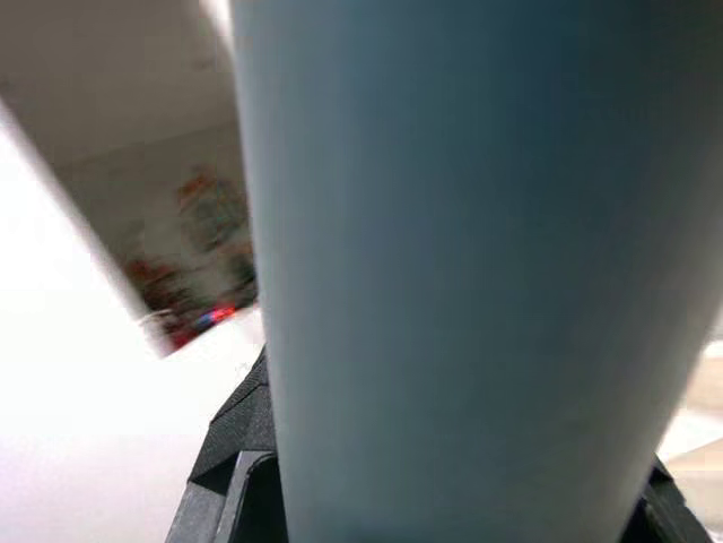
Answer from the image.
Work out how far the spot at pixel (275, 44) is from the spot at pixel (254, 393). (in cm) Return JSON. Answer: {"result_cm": 5.8}
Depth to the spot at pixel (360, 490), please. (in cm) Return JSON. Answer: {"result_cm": 6.4}
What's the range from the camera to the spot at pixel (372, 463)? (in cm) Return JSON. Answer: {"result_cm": 6.1}
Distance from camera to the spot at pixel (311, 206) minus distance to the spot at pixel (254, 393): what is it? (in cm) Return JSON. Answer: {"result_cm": -2.9}
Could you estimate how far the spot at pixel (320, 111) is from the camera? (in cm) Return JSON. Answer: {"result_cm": 5.0}
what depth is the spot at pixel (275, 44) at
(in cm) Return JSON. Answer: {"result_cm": 5.2}
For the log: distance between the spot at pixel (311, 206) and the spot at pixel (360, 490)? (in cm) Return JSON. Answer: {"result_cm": 4.0}
